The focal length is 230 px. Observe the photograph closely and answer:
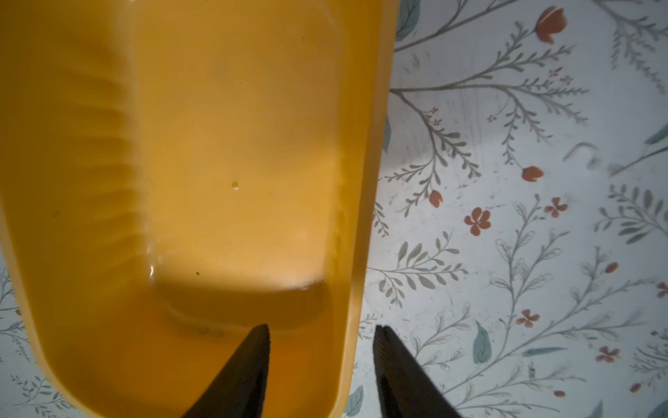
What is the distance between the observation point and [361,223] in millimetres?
90

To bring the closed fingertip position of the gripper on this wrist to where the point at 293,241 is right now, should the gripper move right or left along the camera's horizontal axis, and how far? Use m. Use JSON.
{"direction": "left", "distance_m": 0.023}

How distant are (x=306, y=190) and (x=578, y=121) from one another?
0.538 feet

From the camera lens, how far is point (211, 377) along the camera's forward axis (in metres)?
0.159

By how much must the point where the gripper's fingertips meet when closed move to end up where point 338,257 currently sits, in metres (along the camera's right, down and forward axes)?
(0.008, -0.018, 0.060)

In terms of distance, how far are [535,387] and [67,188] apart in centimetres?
33.5

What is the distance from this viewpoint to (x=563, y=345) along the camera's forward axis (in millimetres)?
168

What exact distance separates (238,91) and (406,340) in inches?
7.90

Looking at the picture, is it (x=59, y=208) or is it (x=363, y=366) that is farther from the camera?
(x=363, y=366)

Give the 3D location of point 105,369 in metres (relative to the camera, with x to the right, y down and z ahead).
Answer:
(-0.134, 0.094, 0.143)

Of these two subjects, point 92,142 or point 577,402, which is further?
point 577,402

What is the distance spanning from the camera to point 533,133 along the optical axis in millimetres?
138

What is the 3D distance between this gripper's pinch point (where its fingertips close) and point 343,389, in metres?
0.036

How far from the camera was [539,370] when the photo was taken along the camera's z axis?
0.571 feet

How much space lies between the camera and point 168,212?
0.549 ft

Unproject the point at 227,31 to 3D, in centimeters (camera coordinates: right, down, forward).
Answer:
(-5.8, -9.5, 13.8)

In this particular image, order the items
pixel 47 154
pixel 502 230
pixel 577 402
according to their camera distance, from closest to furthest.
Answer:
pixel 47 154 < pixel 502 230 < pixel 577 402

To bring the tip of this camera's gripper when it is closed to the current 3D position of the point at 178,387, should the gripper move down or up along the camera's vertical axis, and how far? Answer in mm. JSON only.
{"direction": "down", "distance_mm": 59}

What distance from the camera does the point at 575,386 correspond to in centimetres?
17.5

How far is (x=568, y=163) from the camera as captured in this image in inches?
5.52

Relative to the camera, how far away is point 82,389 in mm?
130

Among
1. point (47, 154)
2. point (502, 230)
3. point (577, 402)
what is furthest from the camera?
point (577, 402)

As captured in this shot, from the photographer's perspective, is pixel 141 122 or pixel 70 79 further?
pixel 141 122

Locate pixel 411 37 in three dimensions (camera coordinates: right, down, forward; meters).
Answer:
(0.049, -0.088, 0.132)

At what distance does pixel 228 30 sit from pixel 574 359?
0.313m

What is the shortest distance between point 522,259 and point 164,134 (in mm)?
250

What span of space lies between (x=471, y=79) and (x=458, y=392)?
0.213m
